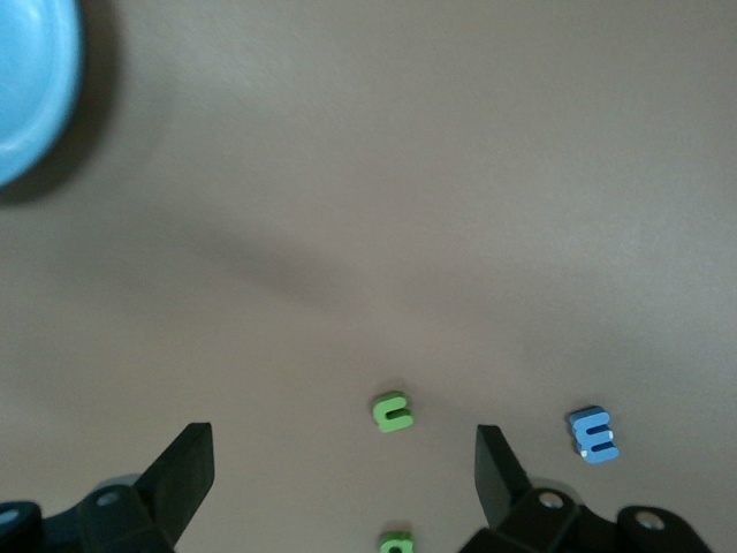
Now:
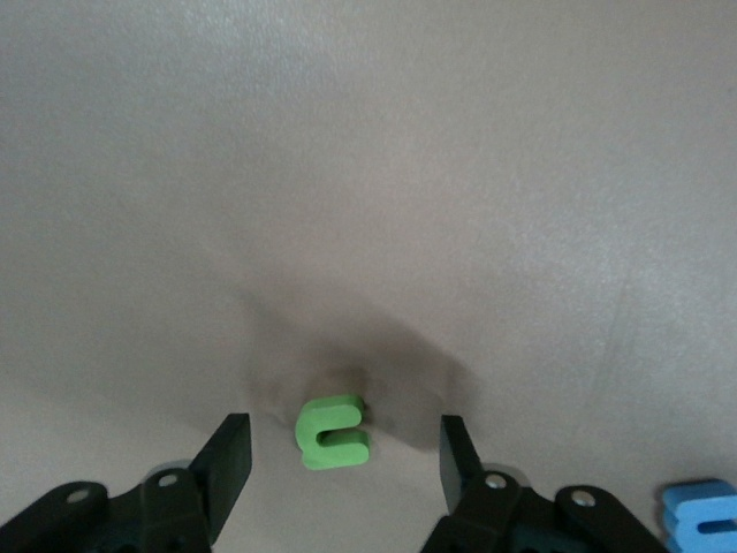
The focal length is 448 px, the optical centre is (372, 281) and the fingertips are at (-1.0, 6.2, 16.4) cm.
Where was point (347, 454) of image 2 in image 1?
[402, 422]
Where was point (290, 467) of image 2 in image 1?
[372, 433]
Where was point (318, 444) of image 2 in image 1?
[386, 418]
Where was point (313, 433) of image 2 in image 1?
[383, 413]
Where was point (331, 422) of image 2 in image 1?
[391, 406]
